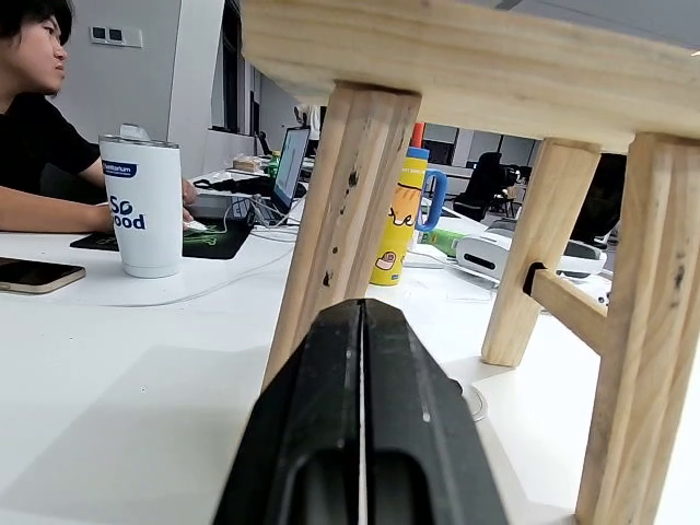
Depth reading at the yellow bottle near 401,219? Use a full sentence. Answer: The yellow bottle near 401,219 lies at roughly 19.6 in from the camera.
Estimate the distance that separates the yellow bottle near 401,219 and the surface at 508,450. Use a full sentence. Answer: Measured point to point, the yellow bottle near 401,219 and the surface at 508,450 are 13.3 in apart.
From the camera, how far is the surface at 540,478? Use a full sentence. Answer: The range from the camera to the surface at 540,478 is 8.8 in.
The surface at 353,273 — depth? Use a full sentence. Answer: In camera coordinates, the surface at 353,273 has a depth of 5.8 in.
